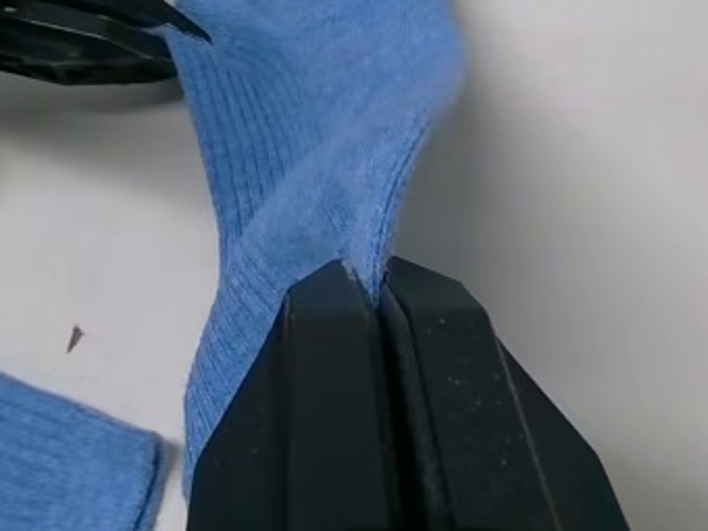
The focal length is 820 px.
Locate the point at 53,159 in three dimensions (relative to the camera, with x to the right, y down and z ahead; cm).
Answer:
(-8.8, -3.1, 23.2)

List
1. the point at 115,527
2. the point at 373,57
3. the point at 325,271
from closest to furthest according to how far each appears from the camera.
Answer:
1. the point at 325,271
2. the point at 115,527
3. the point at 373,57

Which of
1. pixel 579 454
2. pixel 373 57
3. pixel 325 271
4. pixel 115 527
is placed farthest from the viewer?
pixel 373 57

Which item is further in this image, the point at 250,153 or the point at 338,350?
the point at 250,153

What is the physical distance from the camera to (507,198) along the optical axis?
19.8 cm

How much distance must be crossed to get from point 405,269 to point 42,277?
0.496 feet

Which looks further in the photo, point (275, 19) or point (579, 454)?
point (275, 19)

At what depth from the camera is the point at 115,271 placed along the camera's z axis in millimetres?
209

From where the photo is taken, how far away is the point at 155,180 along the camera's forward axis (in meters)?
0.221

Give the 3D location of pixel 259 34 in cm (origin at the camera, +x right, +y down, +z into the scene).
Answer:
(-2.8, -6.8, 23.6)

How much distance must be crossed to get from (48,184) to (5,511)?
9.3 centimetres

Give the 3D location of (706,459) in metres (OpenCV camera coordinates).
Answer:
(0.067, 0.037, 0.163)

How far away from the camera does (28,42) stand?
218 mm

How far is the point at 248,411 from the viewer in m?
0.070

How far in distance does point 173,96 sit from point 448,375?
0.186 meters

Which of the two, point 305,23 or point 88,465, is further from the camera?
point 305,23

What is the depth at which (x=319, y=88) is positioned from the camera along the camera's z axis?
8.45 inches

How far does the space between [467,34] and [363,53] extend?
0.032 meters

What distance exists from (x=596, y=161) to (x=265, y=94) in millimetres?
87

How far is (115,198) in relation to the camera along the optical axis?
22.1 centimetres

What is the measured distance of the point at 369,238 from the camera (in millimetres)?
97

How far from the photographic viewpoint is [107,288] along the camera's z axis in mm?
207

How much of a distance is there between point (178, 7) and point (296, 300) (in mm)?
193
